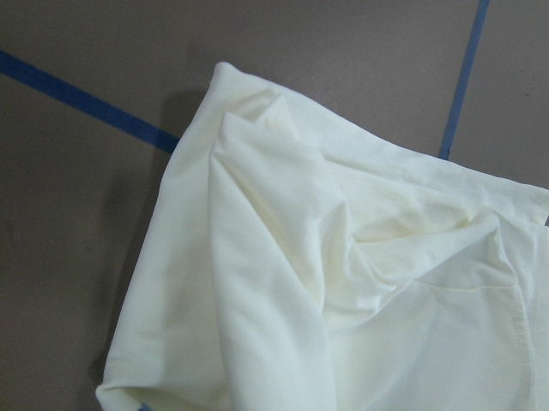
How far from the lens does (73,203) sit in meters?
0.19

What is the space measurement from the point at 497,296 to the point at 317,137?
0.19 meters

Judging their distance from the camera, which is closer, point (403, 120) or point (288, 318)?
point (288, 318)

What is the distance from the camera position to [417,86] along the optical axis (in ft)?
0.97

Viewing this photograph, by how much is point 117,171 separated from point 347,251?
0.13 m

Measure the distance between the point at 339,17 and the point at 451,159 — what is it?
0.441 feet

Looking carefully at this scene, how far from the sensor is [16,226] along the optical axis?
18.1 cm

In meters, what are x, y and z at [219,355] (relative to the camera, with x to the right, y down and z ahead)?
(-0.028, 0.075, 0.202)

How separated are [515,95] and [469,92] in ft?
0.19

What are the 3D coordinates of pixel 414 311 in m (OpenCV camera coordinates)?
(0.095, 0.070, 0.270)

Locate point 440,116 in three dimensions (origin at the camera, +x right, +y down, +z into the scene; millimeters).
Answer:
(126, -69, 303)

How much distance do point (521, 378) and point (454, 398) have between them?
69mm

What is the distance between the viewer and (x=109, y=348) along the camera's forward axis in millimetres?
194

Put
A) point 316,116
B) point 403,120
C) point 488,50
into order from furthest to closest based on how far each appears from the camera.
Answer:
point 488,50 > point 403,120 > point 316,116

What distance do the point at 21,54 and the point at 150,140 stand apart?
0.07 meters

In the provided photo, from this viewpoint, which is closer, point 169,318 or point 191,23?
point 169,318

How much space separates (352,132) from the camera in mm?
252

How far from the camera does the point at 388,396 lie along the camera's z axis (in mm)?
255

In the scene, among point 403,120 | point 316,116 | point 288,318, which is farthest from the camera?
point 403,120

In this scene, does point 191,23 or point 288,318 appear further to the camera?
point 191,23

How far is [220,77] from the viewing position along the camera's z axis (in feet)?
0.71

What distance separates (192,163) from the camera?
0.674 feet

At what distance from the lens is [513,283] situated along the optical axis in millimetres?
304
